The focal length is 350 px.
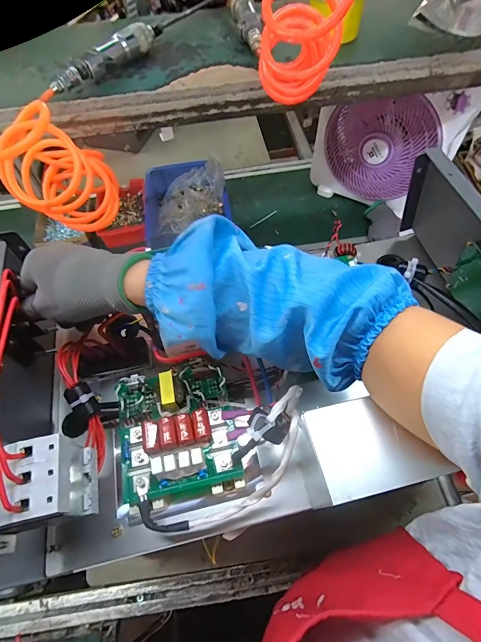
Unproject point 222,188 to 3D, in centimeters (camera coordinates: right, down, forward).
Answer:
(-4.6, -33.7, 88.9)

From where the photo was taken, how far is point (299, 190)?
1.02 m

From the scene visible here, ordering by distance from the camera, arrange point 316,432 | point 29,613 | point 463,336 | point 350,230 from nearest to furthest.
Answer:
point 463,336 → point 316,432 → point 29,613 → point 350,230

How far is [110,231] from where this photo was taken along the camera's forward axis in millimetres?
893

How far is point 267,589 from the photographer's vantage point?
0.55 m

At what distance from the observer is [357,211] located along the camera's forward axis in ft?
3.13

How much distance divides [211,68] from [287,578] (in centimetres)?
82.6

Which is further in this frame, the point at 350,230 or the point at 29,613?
the point at 350,230

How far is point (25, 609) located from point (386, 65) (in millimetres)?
1039

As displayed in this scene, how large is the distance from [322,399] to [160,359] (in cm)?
17.3

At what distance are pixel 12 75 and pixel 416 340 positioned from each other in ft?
2.58

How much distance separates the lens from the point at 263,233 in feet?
3.11

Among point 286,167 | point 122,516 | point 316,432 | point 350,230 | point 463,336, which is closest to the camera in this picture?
point 463,336

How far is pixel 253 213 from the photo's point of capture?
0.98 m

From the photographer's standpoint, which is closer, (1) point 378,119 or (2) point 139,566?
(2) point 139,566

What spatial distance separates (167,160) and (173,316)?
1064mm

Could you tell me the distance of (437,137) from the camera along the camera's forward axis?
75.0cm

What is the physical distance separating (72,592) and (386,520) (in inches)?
20.25

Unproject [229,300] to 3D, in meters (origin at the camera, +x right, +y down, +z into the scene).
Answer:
(-0.009, -0.017, 0.282)

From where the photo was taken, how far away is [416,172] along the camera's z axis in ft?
1.35

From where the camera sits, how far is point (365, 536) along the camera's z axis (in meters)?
0.55

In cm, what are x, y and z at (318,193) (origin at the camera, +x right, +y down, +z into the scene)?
(22.5, -36.5, 100.5)
